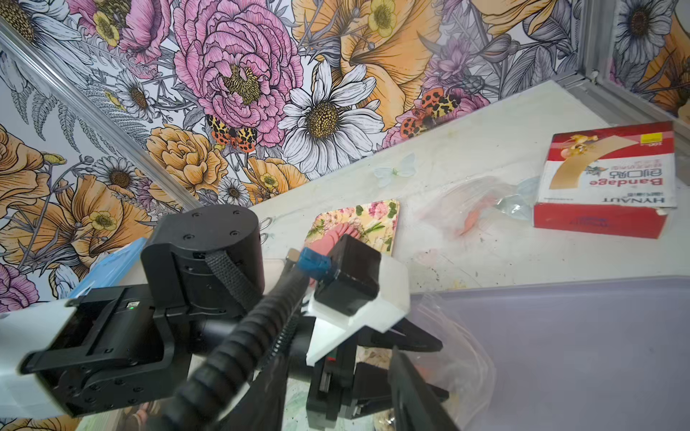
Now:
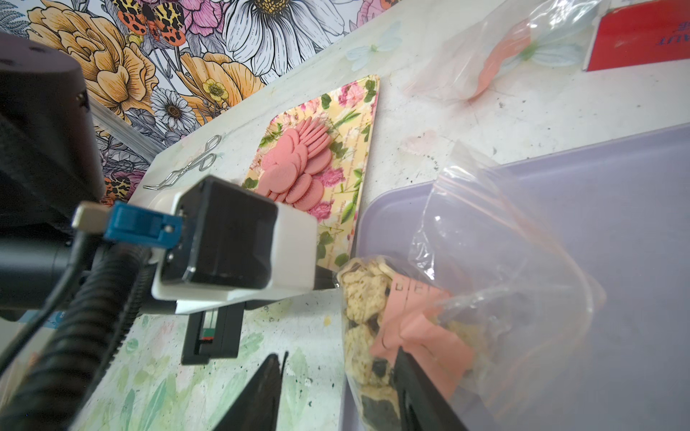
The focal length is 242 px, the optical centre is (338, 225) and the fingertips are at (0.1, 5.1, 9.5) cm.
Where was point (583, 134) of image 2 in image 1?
[531, 273]
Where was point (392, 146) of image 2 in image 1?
[407, 256]
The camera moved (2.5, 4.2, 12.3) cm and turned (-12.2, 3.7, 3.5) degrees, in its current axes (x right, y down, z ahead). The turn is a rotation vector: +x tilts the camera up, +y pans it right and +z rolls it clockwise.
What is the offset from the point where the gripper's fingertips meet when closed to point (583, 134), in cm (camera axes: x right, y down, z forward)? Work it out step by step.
In image 1: (531, 273)
Lens distortion: small
Corrected for the turn = (531, 273) rotated by (12.2, -3.7, -3.5) degrees = (505, 209)
Shift in x = 505 − 583 = -78 px
Pixels from centre = 505 − 338 = 167 px
Depth = (focal length × move right − pixels from centre × move ahead) ÷ shift = (242 × 2.5 − 167 × 12.3) ÷ (-78) = (605 − 2054.1) ÷ (-78) = -1449.1 ÷ (-78) = 18.6 cm
Right of the camera ≈ 18.9 cm
Down from the camera ≈ -6.5 cm
Offset = (right, down, depth) − fingertips = (18.9, -6.5, 18.6) − (0.1, 5.1, 9.5) = (18.8, -11.6, 9.1) cm
Between the fingers? no
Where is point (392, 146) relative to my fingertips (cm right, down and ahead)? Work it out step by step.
In image 1: (407, 256)
Lens distortion: small, but non-square pixels can throw off triangulation
Depth ≈ 28.1 cm
Right of the camera ≈ 6.3 cm
Down from the camera ≈ -8.5 cm
Offset = (right, down, depth) − fingertips = (6.3, -8.5, 28.1) − (0.1, 5.1, 9.5) = (6.2, -13.6, 18.6) cm
Between the fingers? no
